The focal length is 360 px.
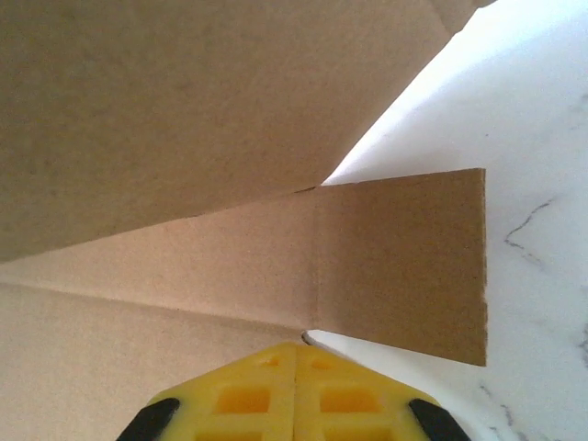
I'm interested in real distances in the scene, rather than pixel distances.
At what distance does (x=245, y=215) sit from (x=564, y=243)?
9.2cm

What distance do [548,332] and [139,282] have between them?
14.7cm

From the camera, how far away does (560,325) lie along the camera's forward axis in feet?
0.266

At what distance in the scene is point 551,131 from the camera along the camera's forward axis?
84mm

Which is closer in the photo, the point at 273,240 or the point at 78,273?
the point at 273,240

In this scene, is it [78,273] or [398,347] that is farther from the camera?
[78,273]

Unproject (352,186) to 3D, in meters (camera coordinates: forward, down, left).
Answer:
(0.108, -0.011, -0.017)

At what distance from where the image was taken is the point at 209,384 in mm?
69

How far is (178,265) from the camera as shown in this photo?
0.145m

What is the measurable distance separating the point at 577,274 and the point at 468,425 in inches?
1.78

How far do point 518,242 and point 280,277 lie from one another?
0.069 metres

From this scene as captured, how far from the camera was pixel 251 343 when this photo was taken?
0.125 m

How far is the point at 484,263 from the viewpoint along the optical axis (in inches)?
3.48

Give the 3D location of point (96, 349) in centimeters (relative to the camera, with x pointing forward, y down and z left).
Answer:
(17.1, 6.0, 9.5)

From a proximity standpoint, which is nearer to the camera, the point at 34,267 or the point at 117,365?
the point at 117,365

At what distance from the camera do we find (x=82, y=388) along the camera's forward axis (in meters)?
0.176

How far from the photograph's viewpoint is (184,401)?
2.48 inches

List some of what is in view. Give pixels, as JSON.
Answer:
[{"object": "box", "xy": [185, 138]}]
